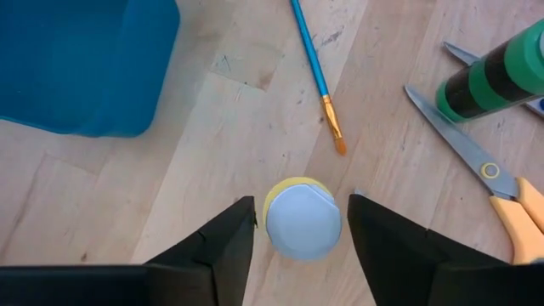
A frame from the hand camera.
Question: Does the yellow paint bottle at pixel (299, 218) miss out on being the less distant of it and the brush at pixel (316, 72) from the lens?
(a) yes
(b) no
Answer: (b) no

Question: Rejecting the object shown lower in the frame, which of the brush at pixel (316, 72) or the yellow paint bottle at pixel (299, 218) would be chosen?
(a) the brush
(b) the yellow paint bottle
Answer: (a) the brush

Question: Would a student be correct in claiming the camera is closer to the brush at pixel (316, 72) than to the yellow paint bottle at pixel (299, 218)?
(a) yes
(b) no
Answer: (b) no

